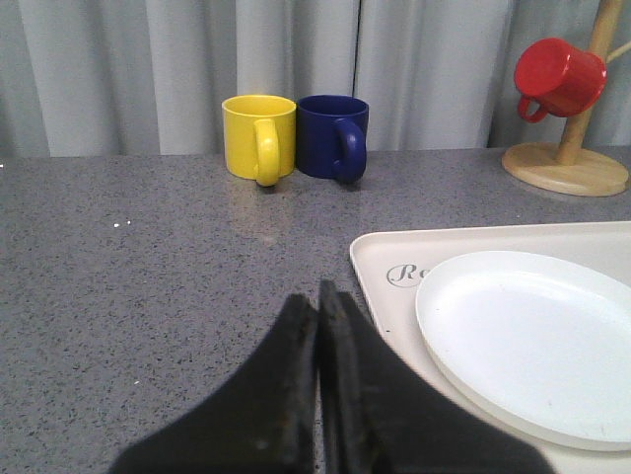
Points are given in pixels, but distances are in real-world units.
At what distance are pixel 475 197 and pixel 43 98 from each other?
1.737 feet

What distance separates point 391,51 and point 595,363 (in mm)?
431

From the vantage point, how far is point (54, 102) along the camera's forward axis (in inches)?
23.45

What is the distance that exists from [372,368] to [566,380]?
0.966 feet

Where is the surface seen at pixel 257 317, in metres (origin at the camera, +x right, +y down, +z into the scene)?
(-0.044, 0.077, 0.366)

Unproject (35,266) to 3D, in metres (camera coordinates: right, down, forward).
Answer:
(-0.240, 0.044, 0.417)

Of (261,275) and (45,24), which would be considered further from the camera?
(45,24)

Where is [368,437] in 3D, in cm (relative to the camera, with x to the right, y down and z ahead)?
(0.7, 3.0, 6.6)

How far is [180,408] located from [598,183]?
52.5cm

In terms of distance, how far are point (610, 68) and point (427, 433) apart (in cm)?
77.1

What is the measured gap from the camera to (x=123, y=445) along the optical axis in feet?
0.886

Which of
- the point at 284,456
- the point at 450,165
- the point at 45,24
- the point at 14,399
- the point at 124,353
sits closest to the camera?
the point at 284,456

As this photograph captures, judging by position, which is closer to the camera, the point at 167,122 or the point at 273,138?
the point at 273,138

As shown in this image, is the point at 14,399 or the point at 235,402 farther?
the point at 14,399

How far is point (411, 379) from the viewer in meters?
0.079

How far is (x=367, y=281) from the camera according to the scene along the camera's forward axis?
40.8cm

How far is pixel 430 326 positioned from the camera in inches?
14.09

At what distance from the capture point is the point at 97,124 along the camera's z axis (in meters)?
0.626

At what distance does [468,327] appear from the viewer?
0.362 meters

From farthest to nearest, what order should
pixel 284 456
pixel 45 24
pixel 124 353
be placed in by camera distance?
pixel 45 24 → pixel 124 353 → pixel 284 456

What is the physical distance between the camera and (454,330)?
0.359m

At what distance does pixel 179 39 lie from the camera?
58.2 centimetres

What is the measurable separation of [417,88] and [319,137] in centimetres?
18.0
